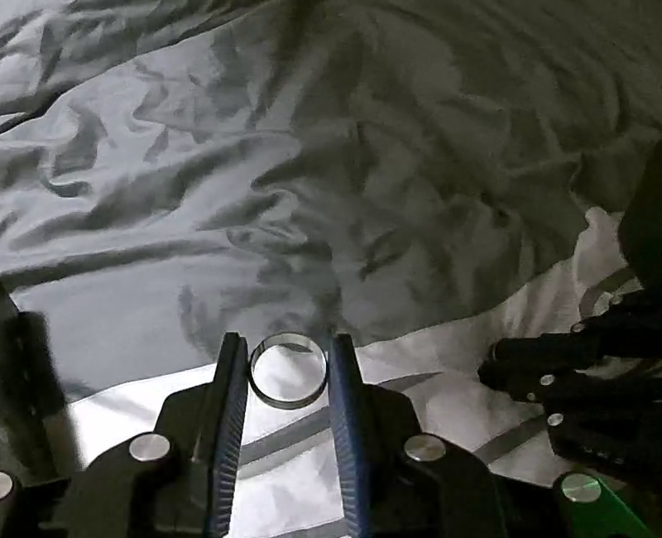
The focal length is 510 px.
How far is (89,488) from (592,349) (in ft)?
0.731

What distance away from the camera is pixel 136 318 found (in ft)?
0.812

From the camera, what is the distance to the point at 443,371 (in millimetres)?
249

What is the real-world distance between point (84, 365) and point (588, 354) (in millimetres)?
246

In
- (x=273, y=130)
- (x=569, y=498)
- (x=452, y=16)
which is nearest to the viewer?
(x=569, y=498)

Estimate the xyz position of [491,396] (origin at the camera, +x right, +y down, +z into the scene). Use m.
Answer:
(0.080, 0.064, 0.239)

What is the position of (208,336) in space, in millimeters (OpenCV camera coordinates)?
(-60, 33, 244)

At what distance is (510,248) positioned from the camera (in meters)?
0.290

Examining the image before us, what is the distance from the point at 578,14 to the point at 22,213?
54.9 cm

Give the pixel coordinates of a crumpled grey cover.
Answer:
(254, 112)

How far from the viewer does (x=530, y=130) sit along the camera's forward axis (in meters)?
0.322

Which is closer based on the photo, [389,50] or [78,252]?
[78,252]

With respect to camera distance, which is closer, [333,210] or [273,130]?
[333,210]

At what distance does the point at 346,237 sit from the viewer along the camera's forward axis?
11.49 inches

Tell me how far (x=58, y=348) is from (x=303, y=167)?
175 mm

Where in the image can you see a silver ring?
[290,404]

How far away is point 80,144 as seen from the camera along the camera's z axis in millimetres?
299

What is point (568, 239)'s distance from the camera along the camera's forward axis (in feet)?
0.962

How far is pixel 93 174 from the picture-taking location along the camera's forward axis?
0.286 meters
